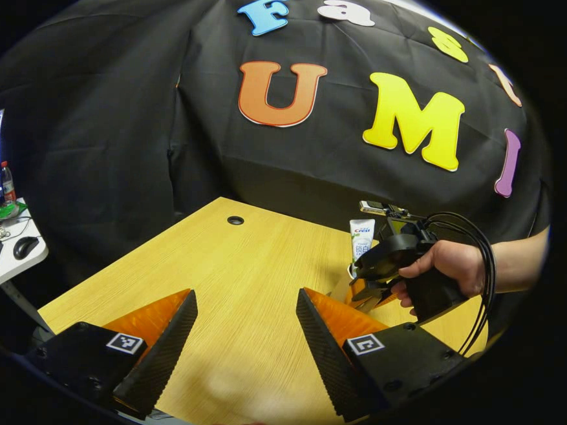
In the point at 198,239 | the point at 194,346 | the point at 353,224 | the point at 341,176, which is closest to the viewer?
the point at 194,346

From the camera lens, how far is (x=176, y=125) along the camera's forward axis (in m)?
0.651

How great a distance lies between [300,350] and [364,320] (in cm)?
25.9

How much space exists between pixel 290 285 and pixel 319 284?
0.072 metres

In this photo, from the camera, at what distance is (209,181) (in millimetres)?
770

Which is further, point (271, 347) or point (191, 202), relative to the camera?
point (191, 202)

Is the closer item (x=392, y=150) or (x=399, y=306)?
(x=399, y=306)

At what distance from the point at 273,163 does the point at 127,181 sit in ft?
1.788

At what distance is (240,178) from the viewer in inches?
28.53

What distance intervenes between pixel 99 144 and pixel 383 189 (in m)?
0.969

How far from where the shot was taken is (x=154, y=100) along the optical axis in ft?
1.732

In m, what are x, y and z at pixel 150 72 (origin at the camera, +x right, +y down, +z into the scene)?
(-0.440, -0.573, 0.448)

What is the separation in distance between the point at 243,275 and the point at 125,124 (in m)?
0.671

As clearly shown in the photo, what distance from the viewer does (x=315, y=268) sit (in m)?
0.514

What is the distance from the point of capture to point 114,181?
1.789 feet

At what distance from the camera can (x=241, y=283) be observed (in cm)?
40.2

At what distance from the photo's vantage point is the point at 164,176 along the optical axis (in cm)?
71.9

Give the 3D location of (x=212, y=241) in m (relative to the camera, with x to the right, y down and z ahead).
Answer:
(-0.186, 0.087, 0.516)

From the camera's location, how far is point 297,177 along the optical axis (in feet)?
2.240

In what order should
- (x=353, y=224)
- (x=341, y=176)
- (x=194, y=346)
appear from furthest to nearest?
1. (x=341, y=176)
2. (x=353, y=224)
3. (x=194, y=346)

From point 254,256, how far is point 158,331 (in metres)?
0.430

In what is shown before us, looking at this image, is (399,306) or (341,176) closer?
(399,306)

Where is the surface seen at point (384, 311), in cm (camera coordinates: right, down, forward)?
(24.8, 26.1, 39.6)
